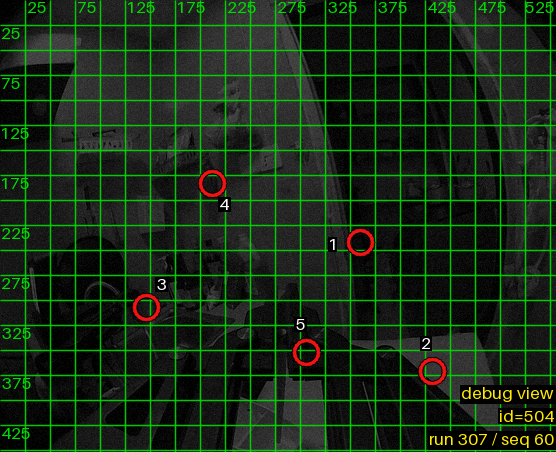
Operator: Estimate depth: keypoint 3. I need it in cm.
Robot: 24.6 centimetres
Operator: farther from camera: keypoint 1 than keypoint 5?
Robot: yes
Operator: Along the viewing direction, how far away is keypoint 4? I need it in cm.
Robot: 84.2 centimetres
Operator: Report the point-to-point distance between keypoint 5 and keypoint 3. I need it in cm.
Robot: 26.7 centimetres
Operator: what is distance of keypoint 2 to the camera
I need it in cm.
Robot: 27.8 centimetres
